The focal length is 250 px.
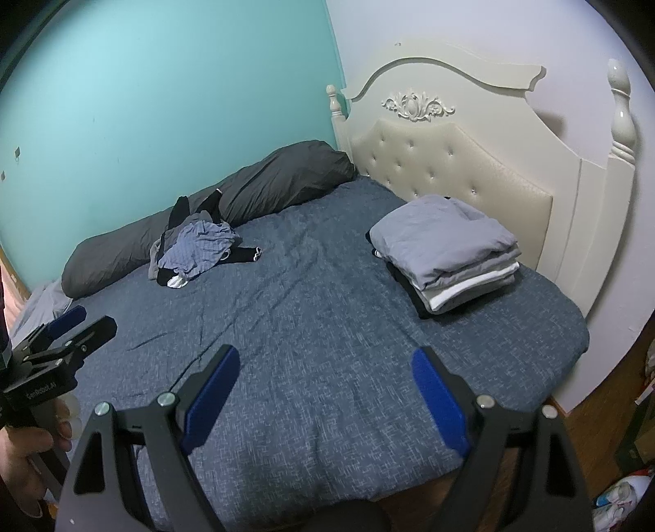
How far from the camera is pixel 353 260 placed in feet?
2.49

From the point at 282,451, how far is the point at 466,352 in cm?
37.6

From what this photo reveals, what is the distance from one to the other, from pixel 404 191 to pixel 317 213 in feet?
1.26

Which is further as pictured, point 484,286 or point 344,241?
point 344,241

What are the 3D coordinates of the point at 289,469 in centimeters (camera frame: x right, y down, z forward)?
(-6.1, 30.3, 32.7)

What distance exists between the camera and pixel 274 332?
601 mm

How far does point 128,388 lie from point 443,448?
0.76m

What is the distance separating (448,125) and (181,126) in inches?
50.71

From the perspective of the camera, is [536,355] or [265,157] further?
[265,157]

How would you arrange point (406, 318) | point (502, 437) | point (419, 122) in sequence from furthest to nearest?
point (419, 122) > point (406, 318) > point (502, 437)

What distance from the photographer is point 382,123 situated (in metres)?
0.87

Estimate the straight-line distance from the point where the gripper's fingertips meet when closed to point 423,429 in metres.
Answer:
0.32

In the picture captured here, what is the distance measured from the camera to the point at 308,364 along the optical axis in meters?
0.50

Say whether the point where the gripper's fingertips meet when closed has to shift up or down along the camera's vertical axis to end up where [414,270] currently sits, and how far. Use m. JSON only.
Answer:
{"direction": "up", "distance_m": 0.059}

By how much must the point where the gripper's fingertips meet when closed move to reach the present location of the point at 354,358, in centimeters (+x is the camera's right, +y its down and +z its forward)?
(5.2, 11.4, 35.7)

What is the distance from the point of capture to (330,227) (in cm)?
96.3

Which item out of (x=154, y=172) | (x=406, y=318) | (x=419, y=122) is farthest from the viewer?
(x=154, y=172)

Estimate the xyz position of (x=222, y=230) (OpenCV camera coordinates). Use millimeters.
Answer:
(-440, -222, 983)

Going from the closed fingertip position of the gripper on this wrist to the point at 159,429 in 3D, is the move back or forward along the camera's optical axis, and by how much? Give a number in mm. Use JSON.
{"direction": "back", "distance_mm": 74}

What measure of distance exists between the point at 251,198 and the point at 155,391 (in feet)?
3.00

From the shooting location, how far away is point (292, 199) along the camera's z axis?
1.16 meters

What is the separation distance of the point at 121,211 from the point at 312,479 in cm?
162.6

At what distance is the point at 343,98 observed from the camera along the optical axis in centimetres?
118.5

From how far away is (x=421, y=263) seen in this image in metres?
0.43

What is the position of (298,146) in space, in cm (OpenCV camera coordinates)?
(-15.2, -70.9, 117.4)

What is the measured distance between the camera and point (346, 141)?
1266mm

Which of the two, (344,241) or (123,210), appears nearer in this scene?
(344,241)
